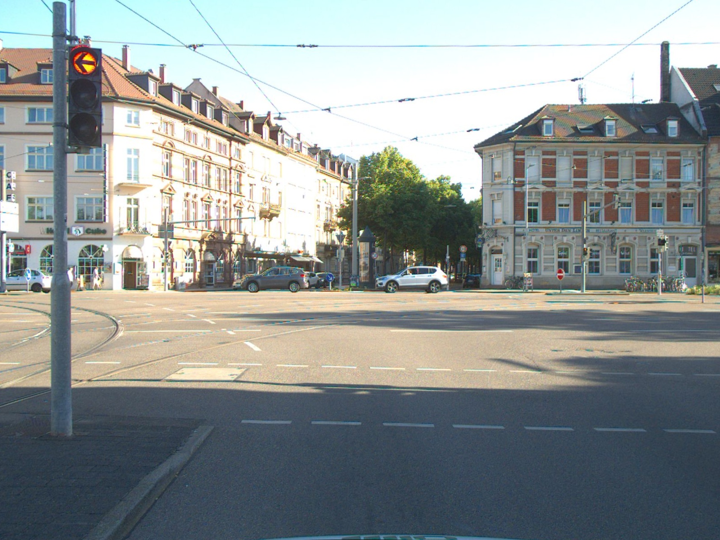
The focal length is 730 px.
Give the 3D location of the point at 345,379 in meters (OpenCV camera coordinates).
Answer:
(-0.19, 1.37, 9.59)

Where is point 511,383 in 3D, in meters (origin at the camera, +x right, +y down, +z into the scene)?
(2.02, 1.44, 9.67)

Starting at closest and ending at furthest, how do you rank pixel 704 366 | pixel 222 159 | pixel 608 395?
pixel 608 395 → pixel 704 366 → pixel 222 159

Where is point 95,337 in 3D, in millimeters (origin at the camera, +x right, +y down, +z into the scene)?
(-5359, 1294, 14726)

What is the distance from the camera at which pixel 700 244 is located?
58.1 metres

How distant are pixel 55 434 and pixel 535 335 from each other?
11677 millimetres

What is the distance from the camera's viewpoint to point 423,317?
816 inches

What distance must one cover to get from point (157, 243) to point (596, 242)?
117 ft

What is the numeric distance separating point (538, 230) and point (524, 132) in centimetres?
778

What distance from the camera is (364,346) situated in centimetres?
1340

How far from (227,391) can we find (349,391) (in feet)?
4.71

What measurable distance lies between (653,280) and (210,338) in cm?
4528

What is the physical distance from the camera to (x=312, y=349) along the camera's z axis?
1285 cm

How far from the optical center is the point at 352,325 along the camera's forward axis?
17972 mm

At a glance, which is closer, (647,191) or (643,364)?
(643,364)

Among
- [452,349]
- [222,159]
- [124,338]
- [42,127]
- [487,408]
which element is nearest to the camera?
[487,408]

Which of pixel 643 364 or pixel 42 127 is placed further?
pixel 42 127

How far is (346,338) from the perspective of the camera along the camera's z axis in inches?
581

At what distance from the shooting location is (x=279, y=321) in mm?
18787

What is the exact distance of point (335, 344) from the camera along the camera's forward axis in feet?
44.8

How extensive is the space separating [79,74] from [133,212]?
5442cm

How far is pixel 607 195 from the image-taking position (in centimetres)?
5806

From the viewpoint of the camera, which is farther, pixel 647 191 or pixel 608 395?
pixel 647 191
